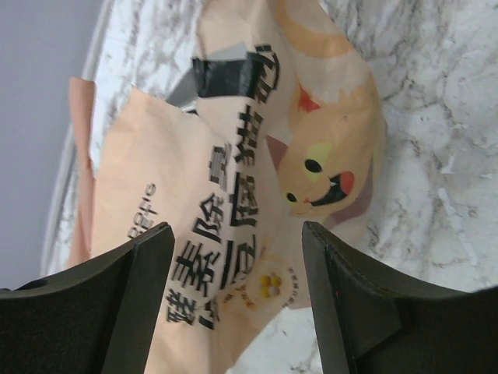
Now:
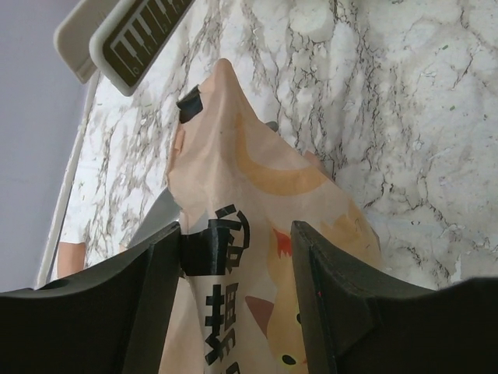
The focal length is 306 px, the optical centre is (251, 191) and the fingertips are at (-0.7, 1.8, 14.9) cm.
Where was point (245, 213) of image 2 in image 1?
[278, 57]
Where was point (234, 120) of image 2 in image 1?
out of view
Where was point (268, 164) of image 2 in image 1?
[302, 23]
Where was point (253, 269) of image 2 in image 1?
[276, 112]
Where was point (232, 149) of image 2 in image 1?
[272, 0]
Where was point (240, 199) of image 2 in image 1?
[276, 42]
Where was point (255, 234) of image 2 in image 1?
[283, 81]
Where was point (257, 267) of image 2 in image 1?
[280, 112]
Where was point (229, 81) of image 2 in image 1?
out of view
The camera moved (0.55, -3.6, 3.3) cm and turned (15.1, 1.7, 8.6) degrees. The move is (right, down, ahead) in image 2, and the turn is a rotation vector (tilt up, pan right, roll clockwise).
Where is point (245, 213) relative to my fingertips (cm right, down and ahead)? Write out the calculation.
In image 1: (278, 57)
Lens distortion: small
With the camera's turn undone = (278, 57) rotated by (-15.1, -1.7, -8.6) degrees = (254, 143)
Disparity in y = 143 - 213 = -70 px
Pixels from centre = 143 - 191 = -48 px
Depth = (focal length * move down - pixels from centre * move ahead) / disparity = (306 * (-3.6) - (-48) * 3.3) / (-70) = (-1101.6 - (-158.4)) / (-70) = -943.2 / (-70) = 13.5 cm
Right of the camera = (x - centre x) * depth / focal length = (245 - 251) * 13.5 / 306 = -0.3 cm
Down from the camera = (y - centre y) * depth / focal length = (213 - 191) * 13.5 / 306 = 1.0 cm
From the fingertips = (right, down, depth) - fingertips = (-0.3, 1.0, 13.5) - (-0.7, 1.8, 14.9) = (0.4, -0.8, -1.4) cm
Between the fingers? maybe
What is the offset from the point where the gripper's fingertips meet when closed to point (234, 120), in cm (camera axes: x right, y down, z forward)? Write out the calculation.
In image 1: out of view, so can't triangulate
Depth by eye ≈ 14.9 cm
Right of the camera = (x - centre x) * depth / focal length = (234 - 251) * 14.9 / 306 = -0.8 cm
Down from the camera = (y - centre y) * depth / focal length = (120 - 191) * 14.9 / 306 = -3.5 cm
From the fingertips = (right, down, depth) - fingertips = (-0.8, -3.5, 14.9) - (-0.7, 1.8, 14.9) = (-0.1, -5.3, 0.0) cm
Between the fingers? no
